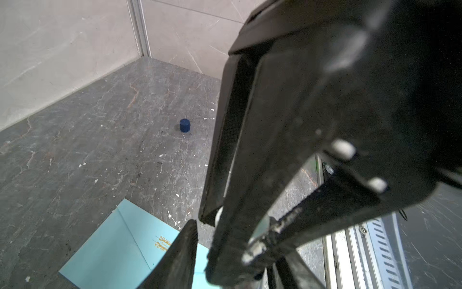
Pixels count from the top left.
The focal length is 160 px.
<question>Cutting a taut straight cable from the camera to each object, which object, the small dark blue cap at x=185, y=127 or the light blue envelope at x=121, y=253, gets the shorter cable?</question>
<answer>The light blue envelope.</answer>
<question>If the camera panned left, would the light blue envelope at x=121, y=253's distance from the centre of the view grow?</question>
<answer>No.</answer>
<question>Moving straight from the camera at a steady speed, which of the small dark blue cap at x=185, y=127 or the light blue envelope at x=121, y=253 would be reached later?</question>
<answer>The small dark blue cap.</answer>
